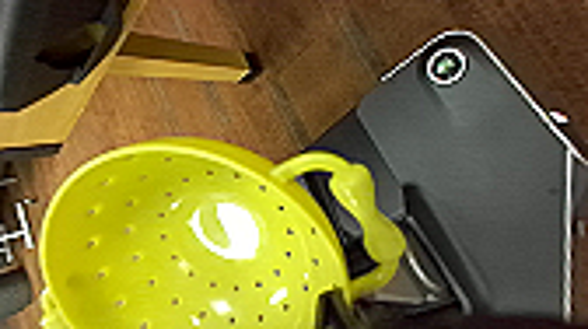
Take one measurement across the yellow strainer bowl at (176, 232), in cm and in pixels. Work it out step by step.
True size ≈ 15.6 cm
Endpoints: (43, 232), (397, 232)
Size in the image = 397 - 43 = 354 px
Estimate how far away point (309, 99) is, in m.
0.991
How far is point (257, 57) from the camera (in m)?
1.086
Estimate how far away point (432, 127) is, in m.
0.518
